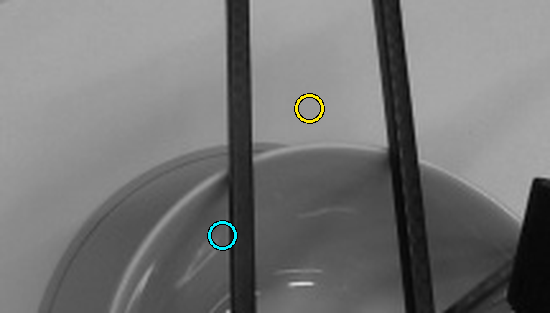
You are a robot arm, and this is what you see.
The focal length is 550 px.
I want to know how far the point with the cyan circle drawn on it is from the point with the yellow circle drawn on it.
Approx. 9.3 cm.
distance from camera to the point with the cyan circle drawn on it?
Approx. 15.5 cm.
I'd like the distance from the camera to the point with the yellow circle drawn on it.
Approx. 23.4 cm.
